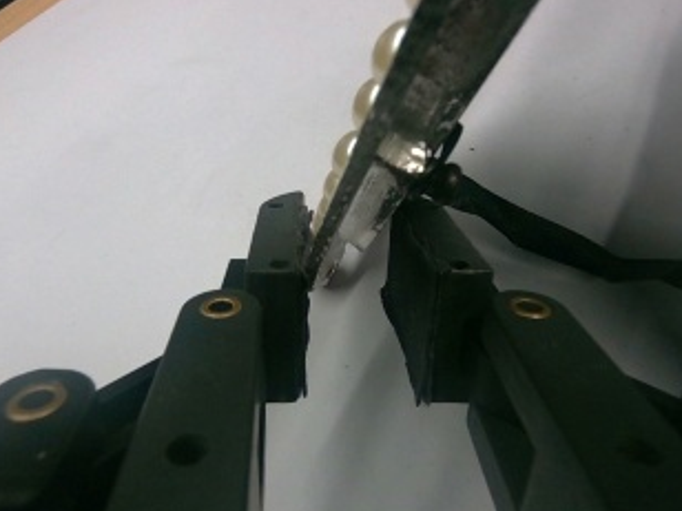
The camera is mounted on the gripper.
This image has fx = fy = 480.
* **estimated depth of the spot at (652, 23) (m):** 0.20
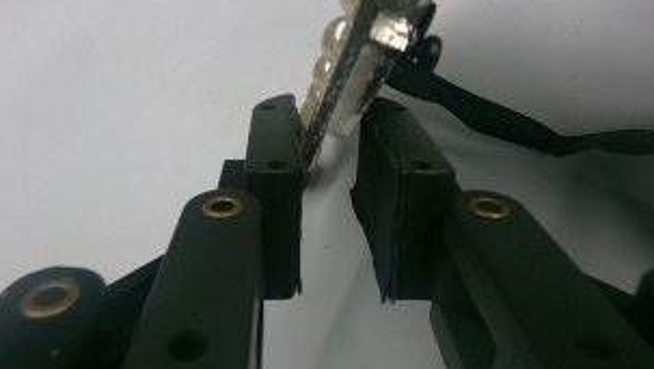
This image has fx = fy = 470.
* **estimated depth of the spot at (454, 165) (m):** 0.15
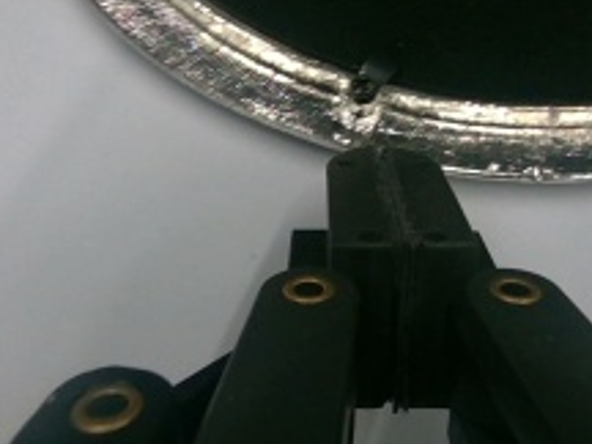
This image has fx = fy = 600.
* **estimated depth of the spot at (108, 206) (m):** 0.11
